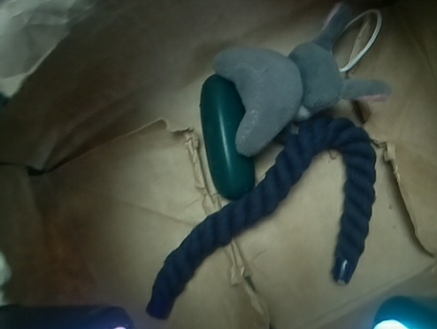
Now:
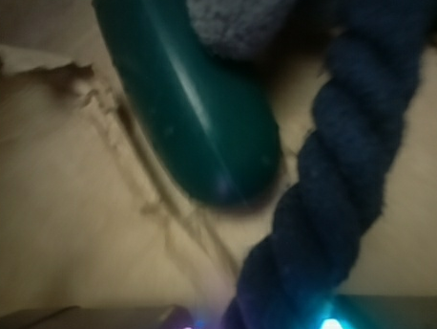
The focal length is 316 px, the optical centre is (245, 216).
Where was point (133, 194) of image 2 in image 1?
[195, 180]
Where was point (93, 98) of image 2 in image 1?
[190, 140]
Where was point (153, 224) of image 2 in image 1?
[199, 194]
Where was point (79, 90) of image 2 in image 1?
[186, 136]
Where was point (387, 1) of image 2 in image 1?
[299, 146]
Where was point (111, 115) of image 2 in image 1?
[195, 148]
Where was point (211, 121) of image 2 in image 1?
[231, 170]
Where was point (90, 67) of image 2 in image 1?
[192, 129]
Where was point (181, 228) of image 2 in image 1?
[209, 198]
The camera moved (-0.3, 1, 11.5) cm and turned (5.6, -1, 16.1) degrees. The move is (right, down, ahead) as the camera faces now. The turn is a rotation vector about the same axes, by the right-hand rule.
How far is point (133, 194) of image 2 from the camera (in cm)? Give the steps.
In image 1: (195, 180)
Lens distortion: small
With the camera's turn undone = (195, 180) rotated by (-5.6, 1, -16.1) degrees = (197, 225)
Parallax in x = 197 - 133 = 64 px
Pixels from centre = 197 - 245 = -48 px
Depth = (focal length * move right - pixels from centre * move ahead) / parallax = (316 * (-0.3) - (-48) * 11.5) / 64 = (-94.8 - (-552)) / 64 = 457.2 / 64 = 7.1 cm
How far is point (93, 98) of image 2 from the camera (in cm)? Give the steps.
In image 1: (190, 140)
Lens distortion: small
With the camera's turn undone = (190, 140) rotated by (-5.6, 1, -16.1) degrees = (182, 189)
Parallax in y = 189 - 98 = 91 px
Pixels from centre = 189 - 216 = -27 px
Depth = (focal length * move down - pixels from centre * move ahead) / parallax = (316 * 1 - (-27) * 11.5) / 91 = (316 - (-310.5)) / 91 = 626.5 / 91 = 6.9 cm
